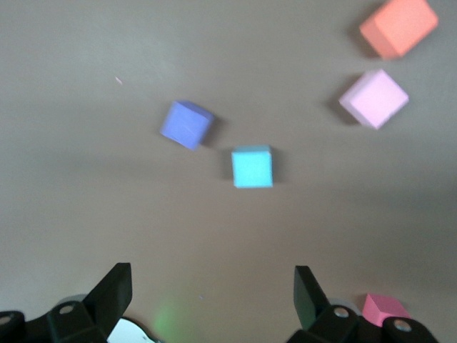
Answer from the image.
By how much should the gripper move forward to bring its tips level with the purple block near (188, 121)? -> Approx. 29.6 cm
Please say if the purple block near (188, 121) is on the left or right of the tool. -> Left
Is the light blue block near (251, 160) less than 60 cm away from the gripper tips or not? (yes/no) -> Yes
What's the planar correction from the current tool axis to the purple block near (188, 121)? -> Left 5.9 cm and up 12.2 cm
